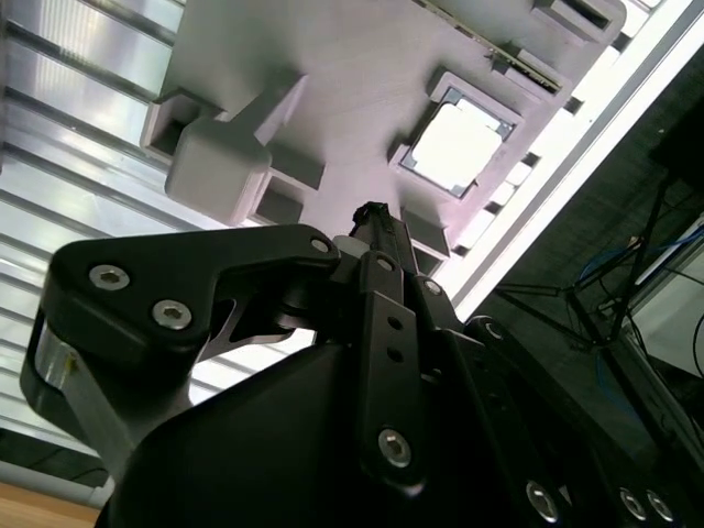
**Tell me the distance from the viewpoint to the cpu at (457,144). Roughly is fine. Write numbers in words.**
Twenty-six centimetres.

**What distance is the surface at (318,487) from the camera at? Roughly is fine. Write numbers in words.**
Six centimetres.

**Is the surface at (518,211) farther from the camera than the surface at (694,216)? Yes or no?**
No.

**How far is the surface at (55,155) away from the cpu at (457,144)? Roughly is fine. Write numbers in words.**
Twenty-seven centimetres.

